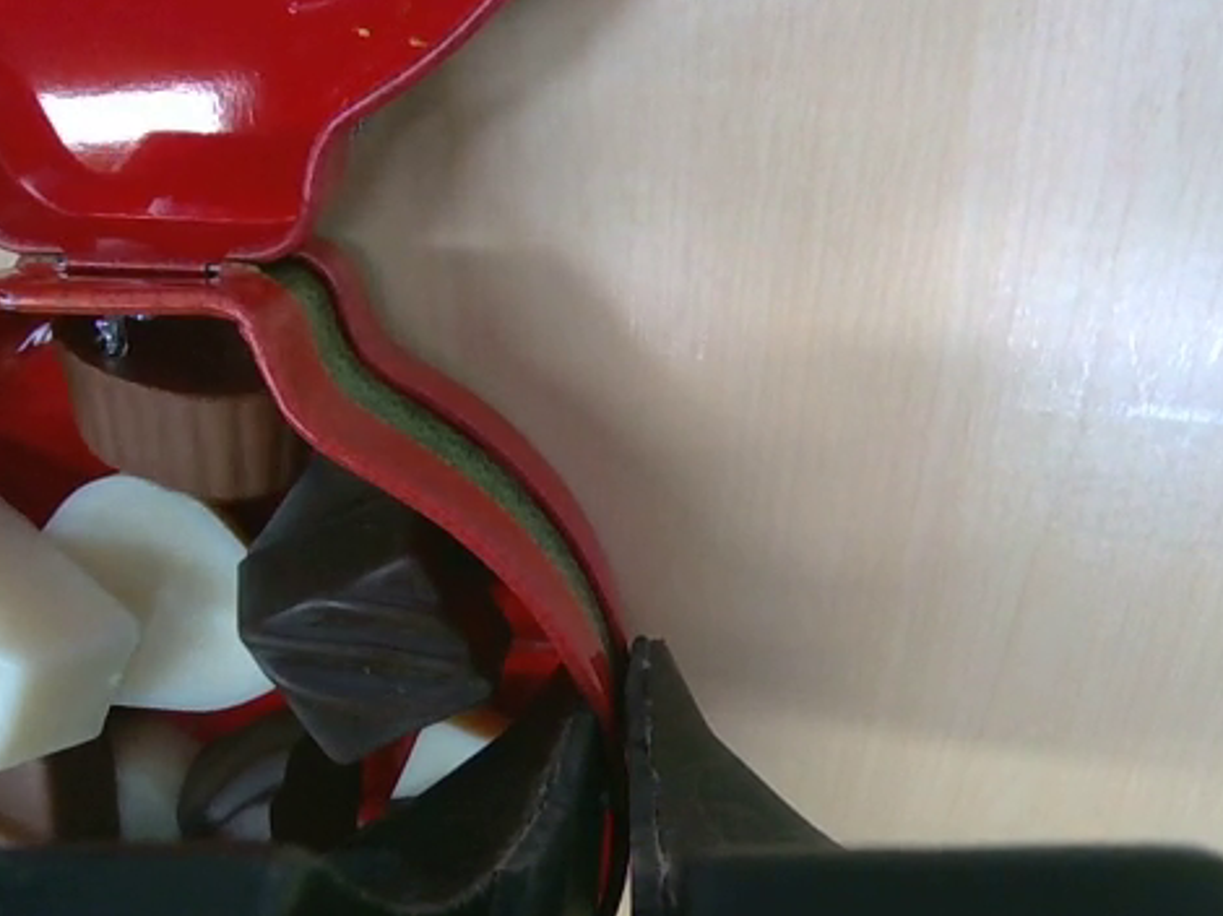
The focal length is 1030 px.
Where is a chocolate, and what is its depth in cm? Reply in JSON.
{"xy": [370, 618], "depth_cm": 11.6}
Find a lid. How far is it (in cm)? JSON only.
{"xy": [126, 84], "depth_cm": 11.1}
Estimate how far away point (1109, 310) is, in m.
0.119
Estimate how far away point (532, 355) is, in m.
0.134
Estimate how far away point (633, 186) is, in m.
0.122
